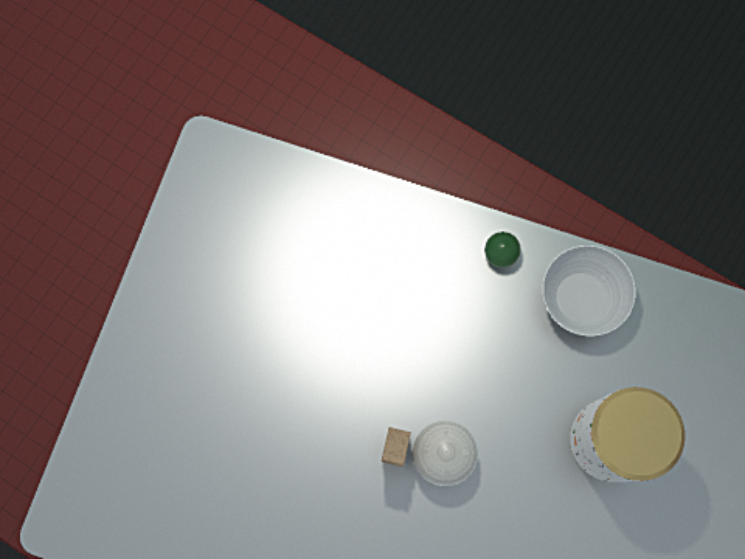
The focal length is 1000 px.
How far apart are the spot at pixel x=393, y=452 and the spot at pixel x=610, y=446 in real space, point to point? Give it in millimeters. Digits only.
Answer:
175
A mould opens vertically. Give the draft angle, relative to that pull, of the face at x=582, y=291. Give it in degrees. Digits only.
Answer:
90
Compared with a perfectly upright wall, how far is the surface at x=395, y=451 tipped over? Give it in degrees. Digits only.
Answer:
90
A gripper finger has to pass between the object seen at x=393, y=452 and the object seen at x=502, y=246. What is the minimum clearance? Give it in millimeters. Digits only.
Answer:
173
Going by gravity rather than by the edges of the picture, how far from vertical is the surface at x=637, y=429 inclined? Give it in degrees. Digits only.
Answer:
90
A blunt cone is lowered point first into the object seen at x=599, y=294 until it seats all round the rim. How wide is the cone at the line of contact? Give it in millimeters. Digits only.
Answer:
80
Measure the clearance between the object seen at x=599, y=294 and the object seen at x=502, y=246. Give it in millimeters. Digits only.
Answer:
30
